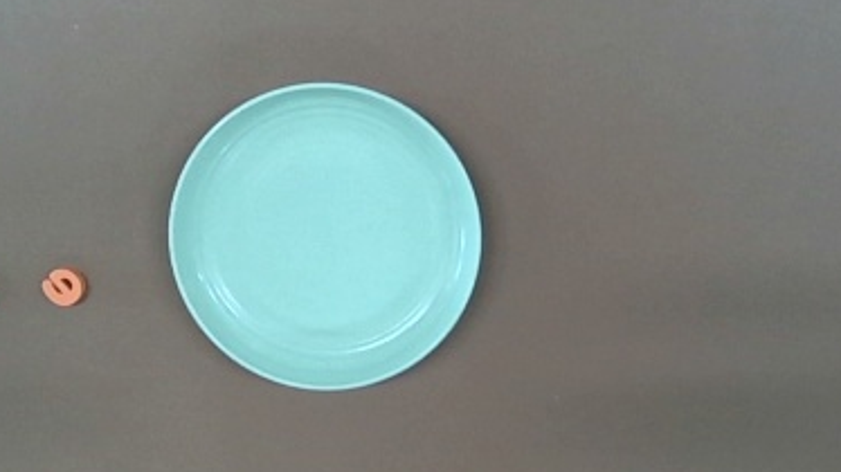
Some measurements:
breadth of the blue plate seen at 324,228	19.9 centimeters
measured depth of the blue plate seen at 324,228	57.2 centimeters
